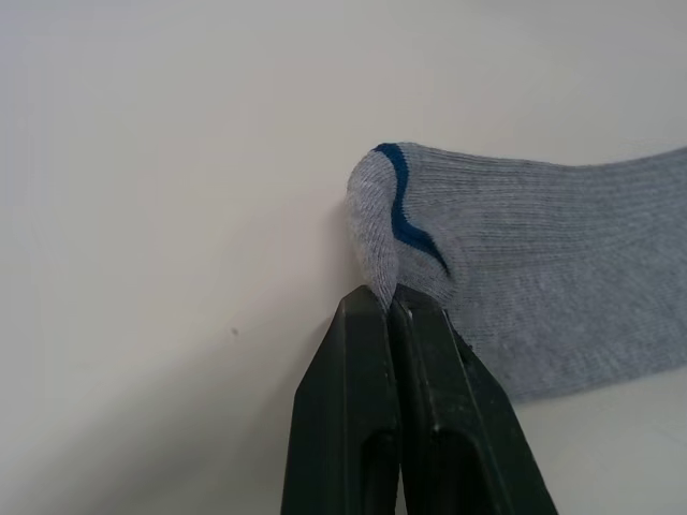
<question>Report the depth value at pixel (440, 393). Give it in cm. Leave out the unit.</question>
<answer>6.1</answer>
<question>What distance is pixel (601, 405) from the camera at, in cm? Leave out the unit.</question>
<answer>10.9</answer>
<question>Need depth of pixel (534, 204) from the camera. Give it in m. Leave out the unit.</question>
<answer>0.121</answer>
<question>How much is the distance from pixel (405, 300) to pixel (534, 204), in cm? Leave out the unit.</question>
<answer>6.4</answer>
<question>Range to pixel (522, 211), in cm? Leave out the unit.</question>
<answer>11.9</answer>
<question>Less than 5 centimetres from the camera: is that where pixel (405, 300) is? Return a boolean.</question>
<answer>False</answer>
